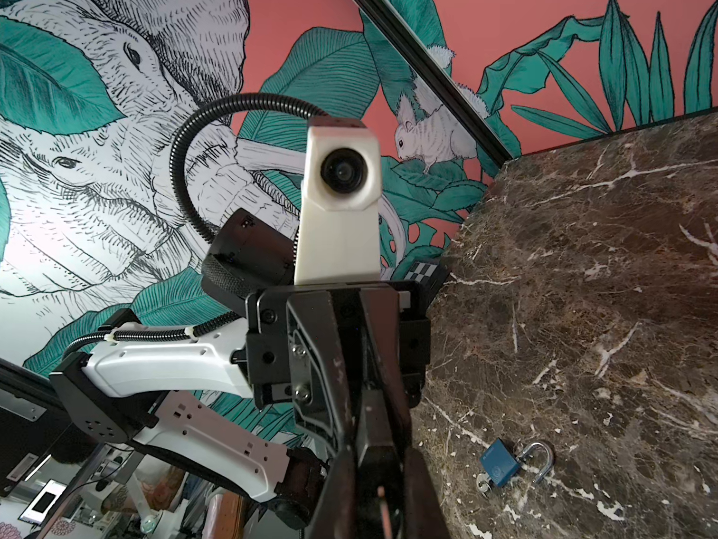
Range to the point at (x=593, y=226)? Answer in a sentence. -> From where the picture was taken, the point at (x=593, y=226) is about 45cm away.
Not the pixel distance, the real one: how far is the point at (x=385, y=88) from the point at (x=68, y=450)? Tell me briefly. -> The point at (x=385, y=88) and the point at (x=68, y=450) are 110cm apart.
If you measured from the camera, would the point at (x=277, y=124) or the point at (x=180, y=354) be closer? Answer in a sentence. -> The nearer to the camera, of the point at (x=277, y=124) and the point at (x=180, y=354), is the point at (x=180, y=354).
